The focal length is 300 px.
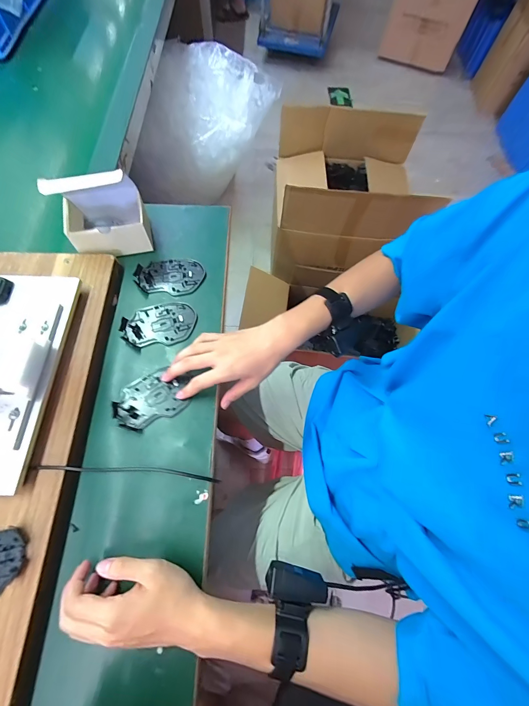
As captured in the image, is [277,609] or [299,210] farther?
[299,210]

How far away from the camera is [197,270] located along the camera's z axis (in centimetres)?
53.0

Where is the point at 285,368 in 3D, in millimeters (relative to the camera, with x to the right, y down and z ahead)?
(44, 33, 618)

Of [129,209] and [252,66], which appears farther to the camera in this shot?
[252,66]

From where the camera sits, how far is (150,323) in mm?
485

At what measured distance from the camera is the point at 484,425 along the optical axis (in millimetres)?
257

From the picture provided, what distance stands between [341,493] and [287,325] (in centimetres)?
29.5

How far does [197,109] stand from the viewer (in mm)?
1047

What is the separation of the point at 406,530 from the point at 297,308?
1.006ft

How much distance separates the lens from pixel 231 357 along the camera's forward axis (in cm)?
40.8

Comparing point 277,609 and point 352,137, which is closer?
point 277,609

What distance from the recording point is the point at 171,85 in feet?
3.422

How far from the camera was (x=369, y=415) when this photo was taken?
49.4cm

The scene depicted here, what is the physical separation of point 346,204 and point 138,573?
99.0 centimetres

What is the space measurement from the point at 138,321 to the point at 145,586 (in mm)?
353

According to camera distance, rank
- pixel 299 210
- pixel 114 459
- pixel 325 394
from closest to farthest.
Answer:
1. pixel 114 459
2. pixel 325 394
3. pixel 299 210

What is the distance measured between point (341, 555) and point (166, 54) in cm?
154.6

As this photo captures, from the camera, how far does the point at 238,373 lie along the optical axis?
41.0 cm

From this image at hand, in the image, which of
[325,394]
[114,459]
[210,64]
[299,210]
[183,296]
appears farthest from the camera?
[210,64]

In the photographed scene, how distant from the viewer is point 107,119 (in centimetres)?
90.1

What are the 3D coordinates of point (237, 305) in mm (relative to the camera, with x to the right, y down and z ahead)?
(-117, -208, 1283)

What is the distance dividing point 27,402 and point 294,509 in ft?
1.440

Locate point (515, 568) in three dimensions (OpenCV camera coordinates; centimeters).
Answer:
(18.4, 15.8, 21.7)
